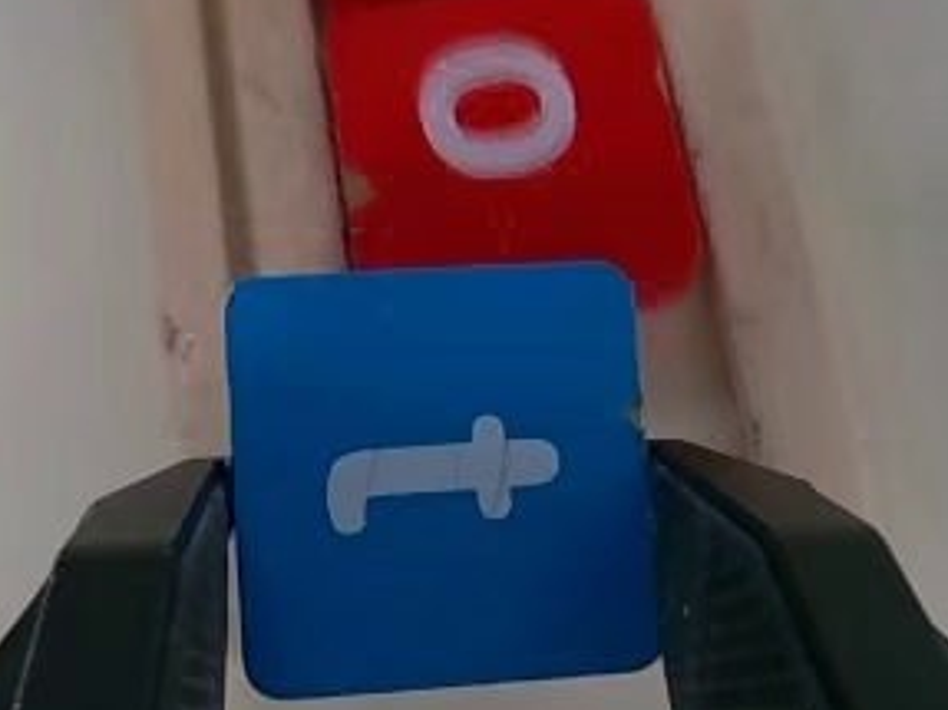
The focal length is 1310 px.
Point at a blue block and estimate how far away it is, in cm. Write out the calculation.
Pixel: (440, 470)
Endpoints: (427, 271), (455, 683)
Apparent span = √((455 - 427)² + (683 - 271)²) = 413 px
Real span ≈ 3.0 cm
Depth = focal length · real span / apparent span = 1310 · 3.0 / 413 = 9.5 cm
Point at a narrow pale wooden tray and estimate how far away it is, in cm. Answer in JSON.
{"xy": [741, 371], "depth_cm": 12.0}
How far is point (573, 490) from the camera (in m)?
0.095
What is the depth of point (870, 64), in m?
0.132
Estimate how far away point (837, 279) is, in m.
0.127
